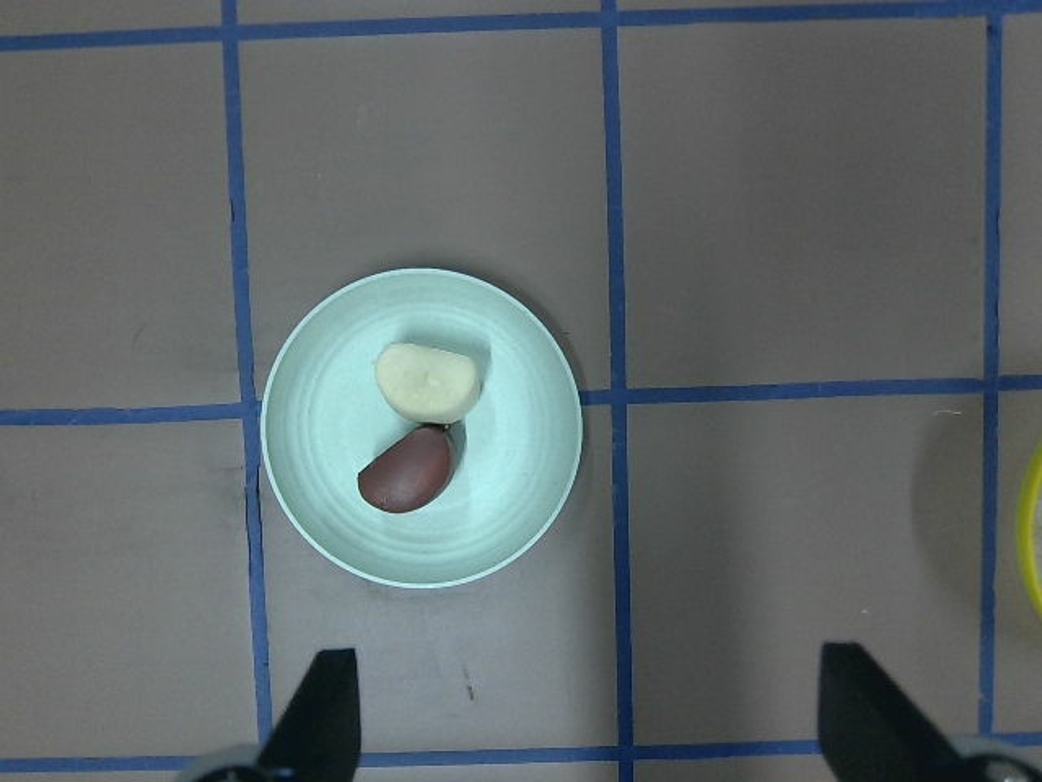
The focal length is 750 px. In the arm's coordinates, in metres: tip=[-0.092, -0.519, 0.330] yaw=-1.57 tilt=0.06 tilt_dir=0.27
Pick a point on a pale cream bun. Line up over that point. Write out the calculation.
Pale cream bun: at (429, 380)
Where the gripper would land: (553, 457)
Offset right in the image ~ -0.074 m
Offset up in the image ~ 0.050 m
Image right, in the arm's axes = (cos(yaw), sin(yaw)) = (cos(-1.57), sin(-1.57)) = (0.001, -1.000)
Image up, in the arm's axes = (-sin(yaw), cos(yaw)) = (1.000, 0.001)
Move = offset right * image right + offset up * image up = -0.074 * (0.001, -1.000) + 0.050 * (1.000, 0.001) = (0.050, 0.074) m
Target = tip + move = (-0.092, -0.519) + (0.050, 0.074) = (-0.042, -0.445) m
Length of the move = sqrt(0.050**2 + 0.074**2) = 0.089 m
Lined up to begin with (within 0.02 m)? 0.089 >= 0.02, so no
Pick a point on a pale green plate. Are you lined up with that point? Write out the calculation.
Pale green plate: at (531, 440)
Where the gripper would land: (553, 457)
Offset right in the image ~ -0.014 m
Offset up in the image ~ 0.009 m
Image right, in the arm's axes = (cos(yaw), sin(yaw)) = (cos(-1.57), sin(-1.57)) = (0.001, -1.000)
Image up, in the arm's axes = (-sin(yaw), cos(yaw)) = (1.000, 0.001)
Move = offset right * image right + offset up * image up = -0.014 * (0.001, -1.000) + 0.009 * (1.000, 0.001) = (0.009, 0.014) m
Target = tip + move = (-0.092, -0.519) + (0.009, 0.014) = (-0.083, -0.505) m
Length of the move = sqrt(0.009**2 + 0.014**2) = 0.017 m
Lined up (within 0.02 m)? 0.017 < 0.02, so yes
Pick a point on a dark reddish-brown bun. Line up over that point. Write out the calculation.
Dark reddish-brown bun: at (406, 470)
Where the gripper would land: (553, 457)
Offset right in the image ~ -0.089 m
Offset up in the image ~ -0.003 m
Image right, in the arm's axes = (cos(yaw), sin(yaw)) = (cos(-1.57), sin(-1.57)) = (0.001, -1.000)
Image up, in the arm's axes = (-sin(yaw), cos(yaw)) = (1.000, 0.001)
Move = offset right * image right + offset up * image up = -0.089 * (0.001, -1.000) + (-0.003) * (1.000, 0.001) = (-0.003, 0.089) m
Target = tip + move = (-0.092, -0.519) + (-0.003, 0.089) = (-0.095, -0.430) m
Length of the move = sqrt((-0.003)**2 + 0.089**2) = 0.089 m
Lined up to begin with (within 0.02 m)? 0.089 >= 0.02, so no
